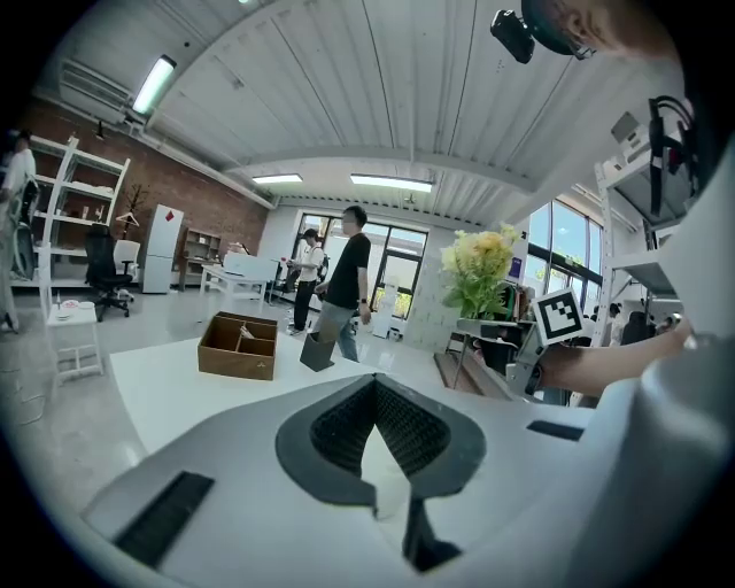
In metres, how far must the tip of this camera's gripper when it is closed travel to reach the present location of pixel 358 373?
0.490

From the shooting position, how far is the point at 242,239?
382.9 centimetres

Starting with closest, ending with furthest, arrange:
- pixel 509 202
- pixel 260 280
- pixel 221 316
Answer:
pixel 221 316 → pixel 260 280 → pixel 509 202

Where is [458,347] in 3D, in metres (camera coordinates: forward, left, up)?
(3.251, -1.835, -1.168)

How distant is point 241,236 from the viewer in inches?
148.47

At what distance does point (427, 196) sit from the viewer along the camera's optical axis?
2.945 meters

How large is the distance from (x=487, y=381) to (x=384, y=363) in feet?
4.639

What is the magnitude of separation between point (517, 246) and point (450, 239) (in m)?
1.640

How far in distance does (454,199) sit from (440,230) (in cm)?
91.0

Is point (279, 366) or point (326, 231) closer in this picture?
point (279, 366)

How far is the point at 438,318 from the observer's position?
3187 mm

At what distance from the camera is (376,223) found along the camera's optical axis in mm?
4095

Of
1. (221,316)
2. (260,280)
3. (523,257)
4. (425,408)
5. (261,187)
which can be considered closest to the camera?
(425,408)

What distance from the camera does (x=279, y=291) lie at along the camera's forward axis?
3.885 meters

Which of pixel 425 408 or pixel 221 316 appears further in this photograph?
pixel 221 316

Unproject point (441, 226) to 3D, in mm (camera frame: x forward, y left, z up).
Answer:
(3554, -1592, 1424)

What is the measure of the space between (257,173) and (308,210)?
153.7 centimetres

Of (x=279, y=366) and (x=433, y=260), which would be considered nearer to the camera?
(x=279, y=366)

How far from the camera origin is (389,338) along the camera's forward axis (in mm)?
3432

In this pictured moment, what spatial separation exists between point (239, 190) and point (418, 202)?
4051mm

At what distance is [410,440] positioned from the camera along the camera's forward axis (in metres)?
0.068

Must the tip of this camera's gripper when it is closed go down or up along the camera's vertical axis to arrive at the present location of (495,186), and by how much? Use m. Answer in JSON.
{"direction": "up", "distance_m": 1.592}

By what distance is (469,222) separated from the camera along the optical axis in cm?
342.1

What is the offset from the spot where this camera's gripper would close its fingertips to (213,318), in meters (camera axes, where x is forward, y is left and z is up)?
(0.270, 0.440, -0.024)

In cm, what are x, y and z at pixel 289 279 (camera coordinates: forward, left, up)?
(376.0, 182.7, 25.9)

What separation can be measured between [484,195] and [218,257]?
5.476 metres

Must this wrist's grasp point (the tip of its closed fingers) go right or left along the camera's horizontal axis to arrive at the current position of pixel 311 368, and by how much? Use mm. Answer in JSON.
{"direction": "left", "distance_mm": 188}
